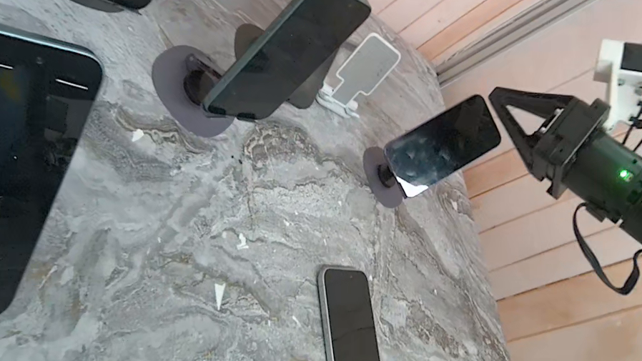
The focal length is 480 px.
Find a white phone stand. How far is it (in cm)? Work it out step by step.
Position in the image: (375, 59)
Edge pixels: (333, 111), (385, 40)
Apparent size = √((385 − 333)² + (111 − 40)²) = 88 px
Physical size ≈ 10.8 cm
Distance = focal length × physical size / apparent size = 480 × 10.8 / 88 = 58.9 cm
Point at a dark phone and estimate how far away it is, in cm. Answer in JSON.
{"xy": [347, 304], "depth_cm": 48.0}
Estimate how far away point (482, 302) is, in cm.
75.5
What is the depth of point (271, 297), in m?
0.42
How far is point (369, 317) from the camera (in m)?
0.50
